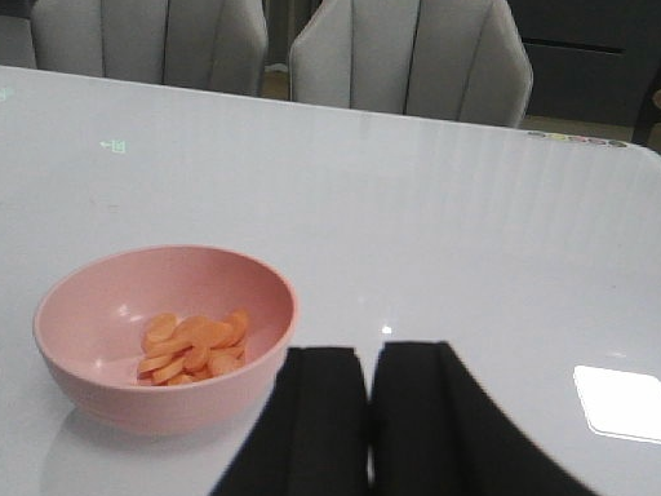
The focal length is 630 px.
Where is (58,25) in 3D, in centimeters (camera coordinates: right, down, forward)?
(-53.9, -44.3, 127.6)

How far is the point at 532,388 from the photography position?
40.3 cm

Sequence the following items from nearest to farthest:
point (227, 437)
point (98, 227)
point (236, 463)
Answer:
1. point (236, 463)
2. point (227, 437)
3. point (98, 227)

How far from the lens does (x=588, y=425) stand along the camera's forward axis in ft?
1.242

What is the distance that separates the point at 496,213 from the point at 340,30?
741mm

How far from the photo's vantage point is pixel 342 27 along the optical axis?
1.243m

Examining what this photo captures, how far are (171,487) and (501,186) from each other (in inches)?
19.51

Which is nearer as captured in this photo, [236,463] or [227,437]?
[236,463]

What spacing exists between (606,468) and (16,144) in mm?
623

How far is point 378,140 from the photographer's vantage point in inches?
31.26

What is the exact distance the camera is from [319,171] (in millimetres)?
687

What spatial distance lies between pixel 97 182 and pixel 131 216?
0.081 metres

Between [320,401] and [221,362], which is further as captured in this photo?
[221,362]

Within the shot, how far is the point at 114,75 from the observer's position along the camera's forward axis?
4.483 feet

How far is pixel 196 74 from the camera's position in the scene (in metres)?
1.348

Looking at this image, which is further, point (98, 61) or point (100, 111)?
point (98, 61)

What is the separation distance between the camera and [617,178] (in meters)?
0.747

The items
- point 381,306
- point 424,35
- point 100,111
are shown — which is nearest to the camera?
point 381,306

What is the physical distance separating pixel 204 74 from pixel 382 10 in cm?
39.5

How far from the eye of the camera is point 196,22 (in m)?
1.322

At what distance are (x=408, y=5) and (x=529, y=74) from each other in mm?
291

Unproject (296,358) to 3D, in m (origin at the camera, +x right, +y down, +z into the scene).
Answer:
(-0.006, 0.020, 0.115)

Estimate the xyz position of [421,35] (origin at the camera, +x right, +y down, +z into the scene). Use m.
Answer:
(0.185, -0.432, 1.272)
